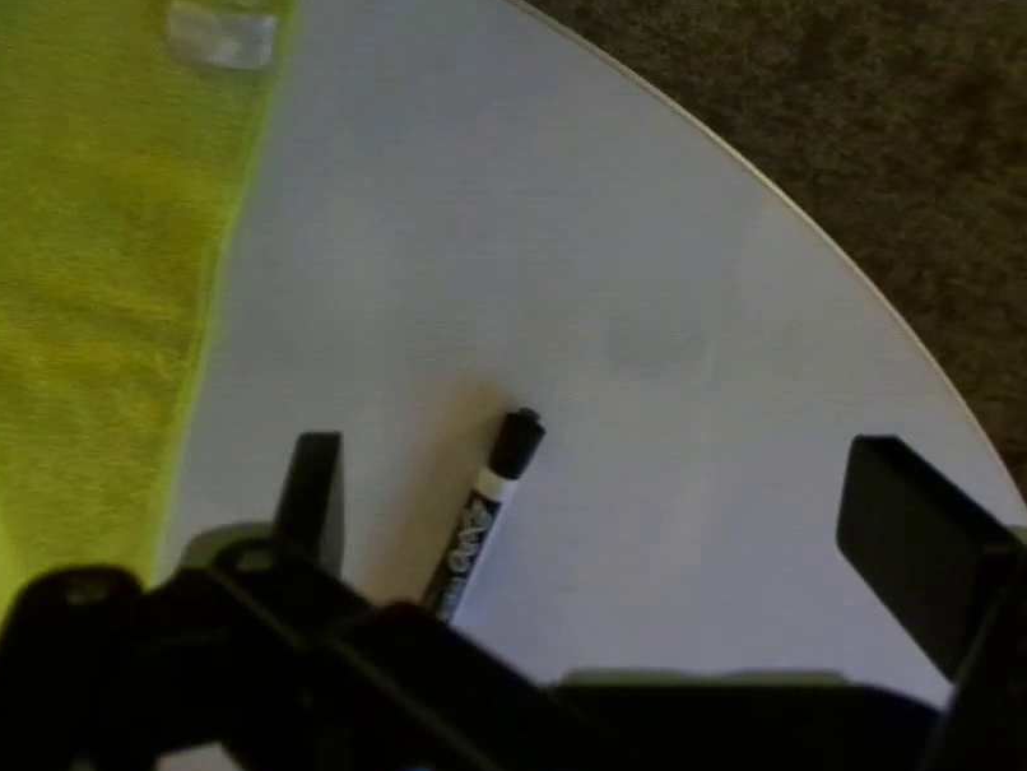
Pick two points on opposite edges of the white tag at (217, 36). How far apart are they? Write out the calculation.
Physical size ≈ 3.8 cm
Edges: (167, 27), (271, 46)
Size in the image = √((271 − 167)² + (46 − 27)²) = 106 px
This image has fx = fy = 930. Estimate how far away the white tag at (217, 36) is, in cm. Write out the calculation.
Distance = focal length × physical size / size in the image = 930 × 3.8 / 106 = 33.3 cm
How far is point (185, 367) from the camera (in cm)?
38.1
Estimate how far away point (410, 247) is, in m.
0.37
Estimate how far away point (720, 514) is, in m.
0.41
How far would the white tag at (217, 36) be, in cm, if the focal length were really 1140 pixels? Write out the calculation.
Distance = focal length × physical size / size in the image = 1140 × 3.8 / 106 = 40.9 cm
